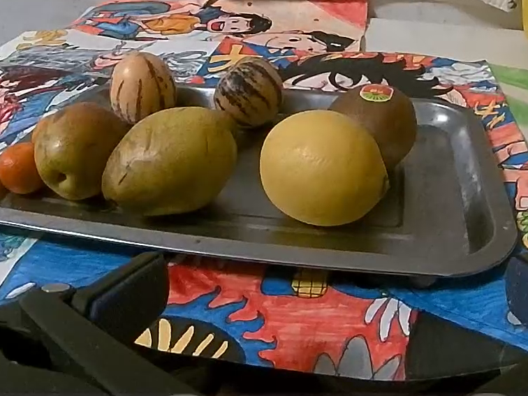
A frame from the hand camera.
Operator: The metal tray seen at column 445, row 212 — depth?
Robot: 27.2 centimeters
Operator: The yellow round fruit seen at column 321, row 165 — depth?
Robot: 24.0 centimeters
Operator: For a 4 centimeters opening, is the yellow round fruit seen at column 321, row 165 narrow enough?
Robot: No
